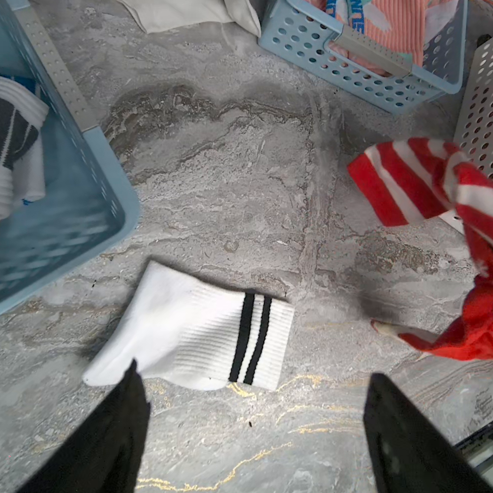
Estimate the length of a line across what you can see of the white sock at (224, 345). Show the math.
Physical span ≈ 14.1 cm
Endpoints: (119, 323), (282, 358)
Apparent span = sqrt((282 - 119)^2 + (358 - 323)^2) = 167 px
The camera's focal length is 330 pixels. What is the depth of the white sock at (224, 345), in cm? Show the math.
Depth = focal length * physical span / apparent span = 330 * 14.1 / 167 = 27.9 cm
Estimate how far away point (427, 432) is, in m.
0.07
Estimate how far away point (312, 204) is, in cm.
35.0
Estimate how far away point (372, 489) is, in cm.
32.1
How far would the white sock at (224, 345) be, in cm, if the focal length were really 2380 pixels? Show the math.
Depth = focal length * physical span / apparent span = 2380 * 14.1 / 167 = 200.9 cm
